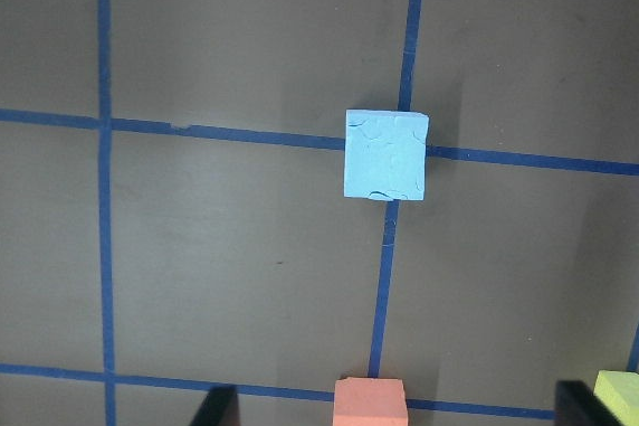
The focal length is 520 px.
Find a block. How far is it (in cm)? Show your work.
Pixel: (383, 140)
Edge pixels: (384, 199), (387, 111)
Apparent size = √((387 - 384)² + (199 - 111)²) = 88 px
Actual size ≈ 6.4 cm
Depth = focal length · actual size / apparent size = 520 · 6.4 / 88 = 37.8 cm
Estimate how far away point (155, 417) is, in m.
0.50
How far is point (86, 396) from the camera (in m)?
0.49
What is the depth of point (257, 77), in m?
0.42
